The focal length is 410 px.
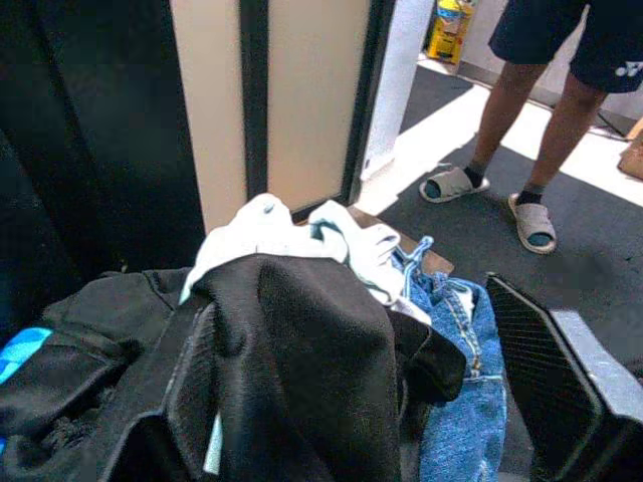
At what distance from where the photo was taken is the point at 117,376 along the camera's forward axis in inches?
9.50

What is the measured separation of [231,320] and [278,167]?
0.868 metres

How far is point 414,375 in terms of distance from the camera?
0.670 ft

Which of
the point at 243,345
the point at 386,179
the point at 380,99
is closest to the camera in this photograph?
the point at 243,345

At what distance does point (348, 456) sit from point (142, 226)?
1.043ft

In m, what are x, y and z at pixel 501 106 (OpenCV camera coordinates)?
(0.515, -0.369, 1.155)

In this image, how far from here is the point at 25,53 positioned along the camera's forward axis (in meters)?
0.231

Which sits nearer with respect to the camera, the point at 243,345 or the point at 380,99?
the point at 243,345

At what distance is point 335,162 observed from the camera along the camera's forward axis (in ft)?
3.598

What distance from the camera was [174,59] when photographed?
1.029ft

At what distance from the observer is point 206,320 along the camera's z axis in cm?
8.8

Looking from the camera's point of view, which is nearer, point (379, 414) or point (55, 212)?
point (379, 414)

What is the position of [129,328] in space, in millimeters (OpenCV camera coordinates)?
(-140, 68, 291)

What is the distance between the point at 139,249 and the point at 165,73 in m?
0.162

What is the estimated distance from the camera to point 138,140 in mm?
323

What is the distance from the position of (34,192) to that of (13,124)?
0.046 m

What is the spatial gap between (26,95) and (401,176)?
124.0 centimetres

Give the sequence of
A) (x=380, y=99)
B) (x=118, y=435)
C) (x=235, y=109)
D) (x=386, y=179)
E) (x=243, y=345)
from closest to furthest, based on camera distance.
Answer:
(x=118, y=435)
(x=243, y=345)
(x=235, y=109)
(x=380, y=99)
(x=386, y=179)

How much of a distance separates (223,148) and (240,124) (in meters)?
0.058

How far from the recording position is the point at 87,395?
0.222m

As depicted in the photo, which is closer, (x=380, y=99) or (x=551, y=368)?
(x=551, y=368)

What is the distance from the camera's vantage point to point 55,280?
1.024 ft

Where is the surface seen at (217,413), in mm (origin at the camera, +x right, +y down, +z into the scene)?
(-23, 39, 88)
